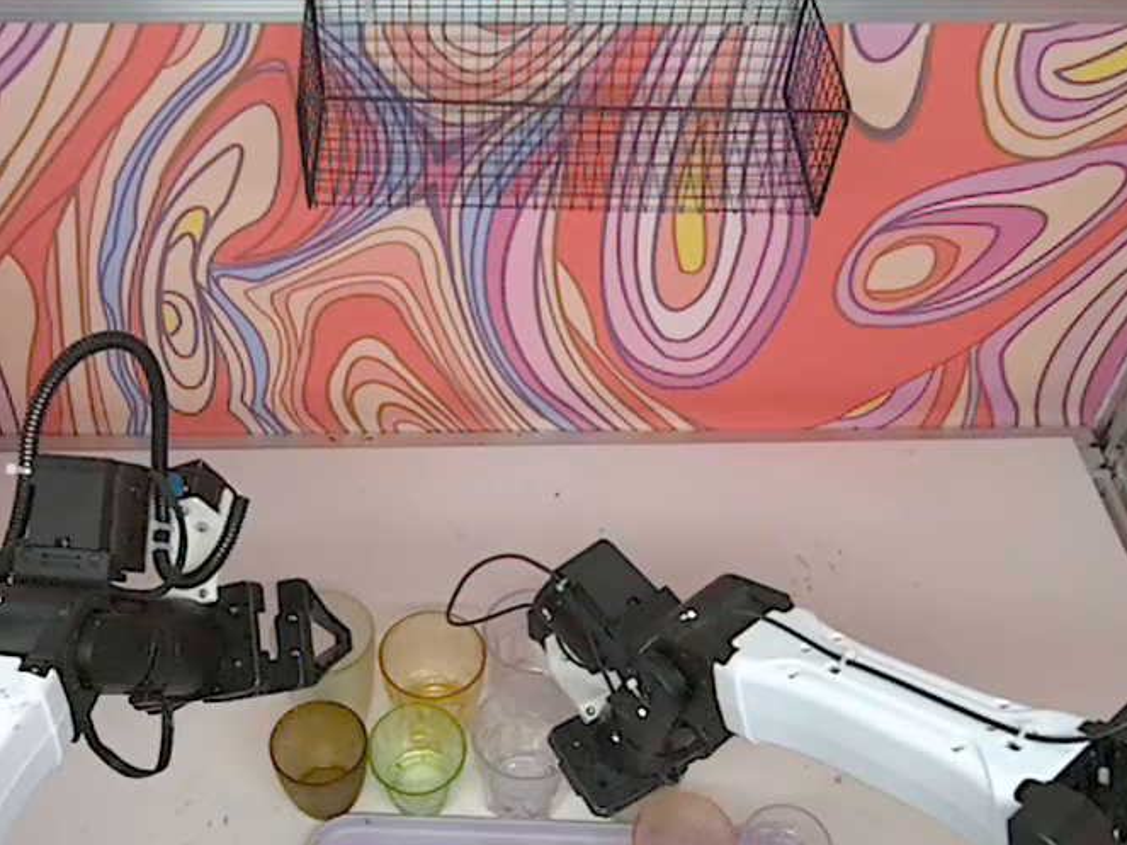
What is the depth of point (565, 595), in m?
0.759
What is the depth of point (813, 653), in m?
0.624
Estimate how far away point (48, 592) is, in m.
0.593
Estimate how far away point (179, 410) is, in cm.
124.0
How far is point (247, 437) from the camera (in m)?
1.263
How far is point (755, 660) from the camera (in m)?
0.634
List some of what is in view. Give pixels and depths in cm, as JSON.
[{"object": "olive textured cup", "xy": [320, 747], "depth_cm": 97.5}, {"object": "pale yellow textured cup", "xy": [351, 680], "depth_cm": 94.5}]
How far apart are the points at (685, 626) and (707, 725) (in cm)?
5.5
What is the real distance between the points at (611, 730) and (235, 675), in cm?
23.9
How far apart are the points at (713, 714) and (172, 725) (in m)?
0.310
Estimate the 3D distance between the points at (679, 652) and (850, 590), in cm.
51.6
